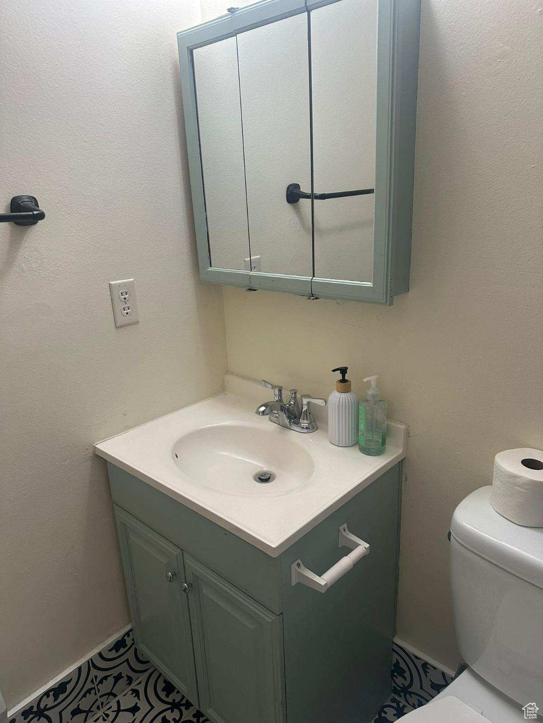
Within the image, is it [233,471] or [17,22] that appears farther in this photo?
[233,471]

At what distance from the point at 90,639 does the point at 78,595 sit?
173mm

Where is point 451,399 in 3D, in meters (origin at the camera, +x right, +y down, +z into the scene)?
(0.43, 0.09, 1.20)

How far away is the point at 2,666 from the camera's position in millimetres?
1308

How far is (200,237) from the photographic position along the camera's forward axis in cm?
148

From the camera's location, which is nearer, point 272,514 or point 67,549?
point 272,514

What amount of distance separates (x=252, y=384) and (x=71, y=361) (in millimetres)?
578

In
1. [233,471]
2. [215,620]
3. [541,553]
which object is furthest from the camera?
[233,471]

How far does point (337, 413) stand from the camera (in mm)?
1278

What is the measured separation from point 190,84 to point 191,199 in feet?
0.98

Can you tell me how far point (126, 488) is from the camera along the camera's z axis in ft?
4.47

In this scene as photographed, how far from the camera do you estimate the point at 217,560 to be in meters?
1.14

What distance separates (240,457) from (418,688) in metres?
0.83

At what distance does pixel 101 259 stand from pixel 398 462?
946 mm

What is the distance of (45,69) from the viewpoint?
3.69ft

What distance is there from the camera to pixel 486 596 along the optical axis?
3.31 ft

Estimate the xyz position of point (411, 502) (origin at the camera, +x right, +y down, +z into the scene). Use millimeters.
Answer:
(377, 379, 1341)

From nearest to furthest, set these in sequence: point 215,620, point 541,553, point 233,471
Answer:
point 541,553 < point 215,620 < point 233,471

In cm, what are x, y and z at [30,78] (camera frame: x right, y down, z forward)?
(-54, -63, 111)

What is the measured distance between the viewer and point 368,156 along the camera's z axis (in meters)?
1.08

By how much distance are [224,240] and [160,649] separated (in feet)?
3.97

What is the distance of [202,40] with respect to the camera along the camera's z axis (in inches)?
50.4
